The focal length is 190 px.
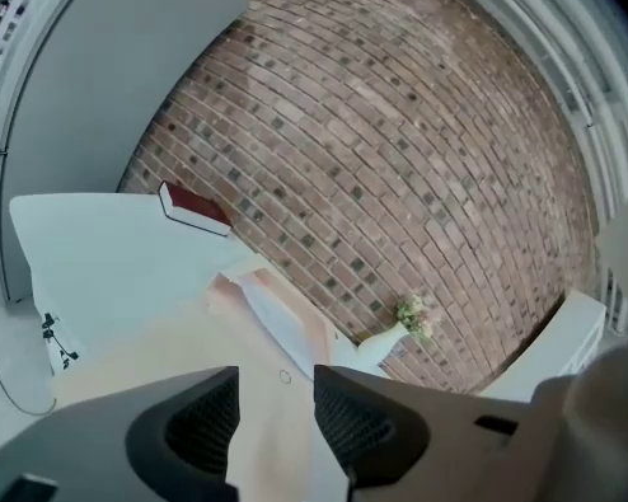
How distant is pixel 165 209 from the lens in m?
0.449

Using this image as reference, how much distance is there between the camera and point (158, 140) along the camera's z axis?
2.111ft

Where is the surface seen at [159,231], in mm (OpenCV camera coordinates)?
(-368, -57, 377)

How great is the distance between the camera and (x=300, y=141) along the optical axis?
679 mm

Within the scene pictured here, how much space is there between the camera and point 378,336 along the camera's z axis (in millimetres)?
754

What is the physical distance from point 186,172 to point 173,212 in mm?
357

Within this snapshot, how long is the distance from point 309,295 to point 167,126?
98.0cm

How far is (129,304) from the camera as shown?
19.6cm

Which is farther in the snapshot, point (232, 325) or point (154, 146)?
point (154, 146)

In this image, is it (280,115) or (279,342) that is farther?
(280,115)

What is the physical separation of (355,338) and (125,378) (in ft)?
2.794

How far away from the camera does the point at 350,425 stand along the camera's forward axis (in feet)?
0.200

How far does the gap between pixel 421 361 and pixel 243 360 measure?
38.22 inches

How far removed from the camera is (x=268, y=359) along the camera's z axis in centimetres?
34.3

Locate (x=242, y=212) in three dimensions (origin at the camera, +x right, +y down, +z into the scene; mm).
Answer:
(-276, -155, 720)

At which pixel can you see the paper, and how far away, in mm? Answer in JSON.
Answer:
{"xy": [275, 314], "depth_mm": 491}

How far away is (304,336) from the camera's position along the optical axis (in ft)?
1.672

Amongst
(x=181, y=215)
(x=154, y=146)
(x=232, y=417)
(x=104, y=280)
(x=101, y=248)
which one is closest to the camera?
(x=232, y=417)
